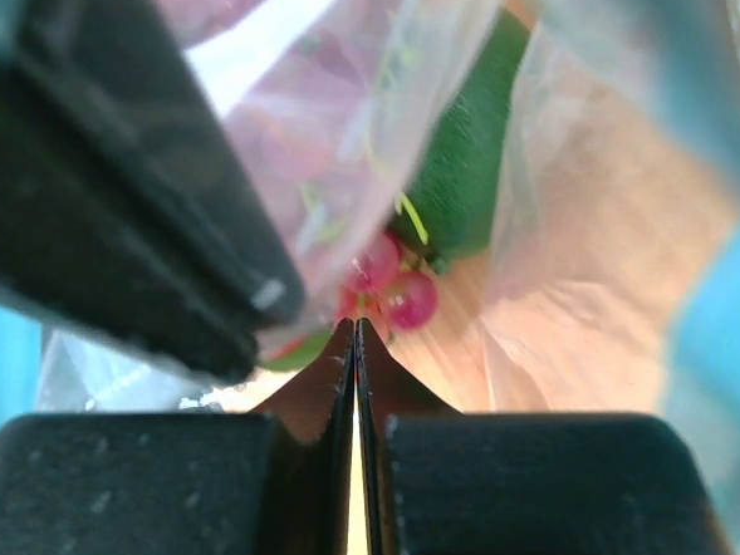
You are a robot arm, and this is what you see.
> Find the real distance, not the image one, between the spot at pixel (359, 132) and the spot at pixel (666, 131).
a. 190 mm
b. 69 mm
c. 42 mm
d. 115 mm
d
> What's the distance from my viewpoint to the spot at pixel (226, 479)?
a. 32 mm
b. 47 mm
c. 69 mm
a
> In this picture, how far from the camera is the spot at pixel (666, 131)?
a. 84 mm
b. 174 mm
b
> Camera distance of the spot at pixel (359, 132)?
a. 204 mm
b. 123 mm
a
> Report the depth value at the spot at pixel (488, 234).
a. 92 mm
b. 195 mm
b
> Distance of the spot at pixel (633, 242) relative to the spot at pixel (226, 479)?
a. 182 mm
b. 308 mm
a
